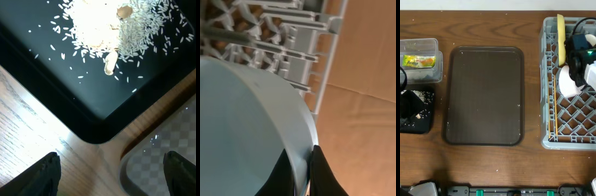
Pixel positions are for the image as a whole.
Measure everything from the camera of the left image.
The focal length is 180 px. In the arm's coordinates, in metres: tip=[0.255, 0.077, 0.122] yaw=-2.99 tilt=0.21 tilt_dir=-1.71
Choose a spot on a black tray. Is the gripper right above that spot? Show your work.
Black tray: pixel (17, 49)
Going straight down, the gripper lands at: (103, 99)
Offset right in the picture: about -0.099 m
Offset up in the picture: about 0.060 m
Picture right, in the arm's axes = (cos(yaw), sin(yaw)) = (cos(-2.99), sin(-2.99)) = (-0.989, -0.151)
Picture up, in the arm's axes = (-sin(yaw), cos(yaw)) = (0.151, -0.989)
Move = offset right * picture right + offset up * picture up = -0.099 * (-0.989, -0.151) + 0.060 * (0.151, -0.989) = (0.107, -0.044) m
Target = tip + move = (0.255, 0.077) + (0.107, -0.044) = (0.362, 0.033) m
Distance to move = sqrt(0.107^2 + (-0.044)^2) = 0.116 m
Lined up (within 0.02 m)? 0.116 >= 0.02, so no
